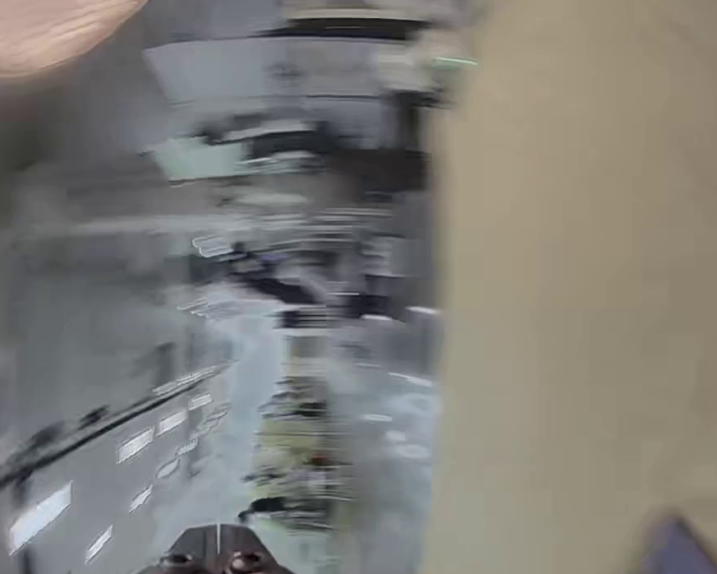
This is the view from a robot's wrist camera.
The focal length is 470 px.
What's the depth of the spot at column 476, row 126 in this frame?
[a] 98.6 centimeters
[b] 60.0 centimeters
a
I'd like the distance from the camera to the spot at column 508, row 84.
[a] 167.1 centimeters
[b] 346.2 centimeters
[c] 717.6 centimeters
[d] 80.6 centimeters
d
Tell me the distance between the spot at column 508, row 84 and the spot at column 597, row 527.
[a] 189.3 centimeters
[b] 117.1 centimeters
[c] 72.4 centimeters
c
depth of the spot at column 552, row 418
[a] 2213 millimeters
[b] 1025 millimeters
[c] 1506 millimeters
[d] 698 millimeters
d
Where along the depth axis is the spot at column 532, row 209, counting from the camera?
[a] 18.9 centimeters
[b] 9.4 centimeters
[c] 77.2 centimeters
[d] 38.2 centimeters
c
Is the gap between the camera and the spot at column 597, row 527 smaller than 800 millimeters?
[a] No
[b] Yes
b
